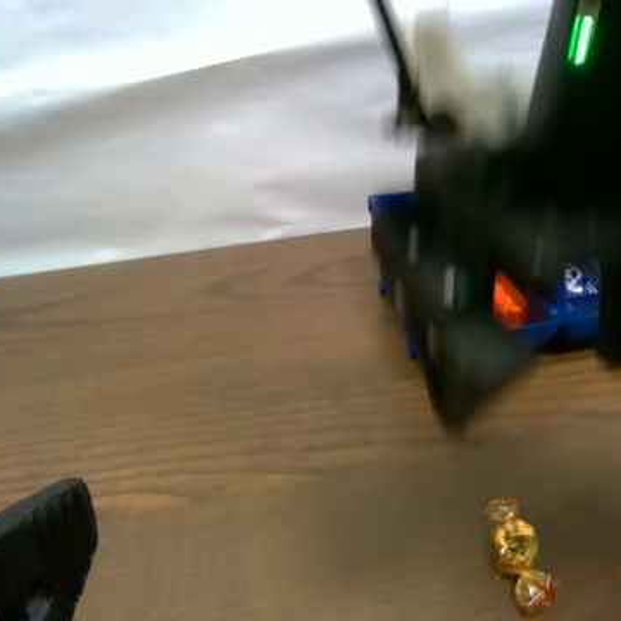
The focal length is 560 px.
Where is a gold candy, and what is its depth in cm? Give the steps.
Location: (514, 545)
Edge pixels: (496, 565), (537, 547)
Size in pixels = √((537 - 496)² + (565 - 547)²) = 45 px
Actual size ≈ 2.1 cm
Depth = focal length × actual size / size in pixels = 560 × 2.1 / 45 = 26.1 cm
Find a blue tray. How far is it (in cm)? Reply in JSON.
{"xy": [568, 326], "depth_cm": 38.0}
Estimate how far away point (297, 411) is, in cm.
37.7
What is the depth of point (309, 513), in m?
0.304
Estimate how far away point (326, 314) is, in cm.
47.9
